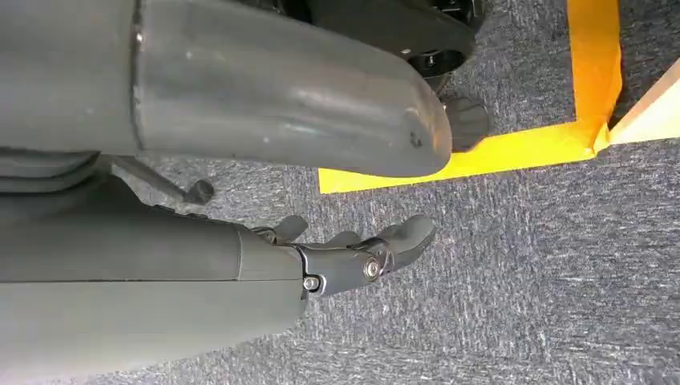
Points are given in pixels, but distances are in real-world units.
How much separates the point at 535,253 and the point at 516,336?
0.143 meters

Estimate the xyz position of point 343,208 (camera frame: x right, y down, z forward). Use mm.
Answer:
(7, 30, 745)

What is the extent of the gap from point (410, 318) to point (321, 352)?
0.758 feet

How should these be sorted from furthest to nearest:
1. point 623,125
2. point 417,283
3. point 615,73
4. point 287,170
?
point 287,170, point 417,283, point 615,73, point 623,125

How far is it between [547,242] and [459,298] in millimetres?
175

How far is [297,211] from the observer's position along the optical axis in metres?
0.808

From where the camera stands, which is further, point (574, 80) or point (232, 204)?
point (232, 204)

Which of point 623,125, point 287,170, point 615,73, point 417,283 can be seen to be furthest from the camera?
point 287,170

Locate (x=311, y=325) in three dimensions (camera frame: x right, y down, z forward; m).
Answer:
(-0.065, 0.293, 0.780)

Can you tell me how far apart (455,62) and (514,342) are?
1.652 ft

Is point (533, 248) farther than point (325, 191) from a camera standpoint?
No

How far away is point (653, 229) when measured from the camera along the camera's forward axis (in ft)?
1.608

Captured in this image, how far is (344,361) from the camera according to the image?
734 millimetres

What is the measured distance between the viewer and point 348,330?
0.732 m

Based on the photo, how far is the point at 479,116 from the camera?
59.5cm

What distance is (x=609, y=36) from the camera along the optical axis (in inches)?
20.41

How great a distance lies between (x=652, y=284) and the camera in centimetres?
49.0

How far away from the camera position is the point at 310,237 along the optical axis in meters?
0.787

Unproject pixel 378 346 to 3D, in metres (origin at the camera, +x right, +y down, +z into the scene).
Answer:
(0.076, 0.305, 0.697)

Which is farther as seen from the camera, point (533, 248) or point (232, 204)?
point (232, 204)

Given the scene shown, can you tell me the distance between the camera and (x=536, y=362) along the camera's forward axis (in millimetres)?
557

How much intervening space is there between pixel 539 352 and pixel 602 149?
0.334 metres

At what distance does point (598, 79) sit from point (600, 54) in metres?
0.036
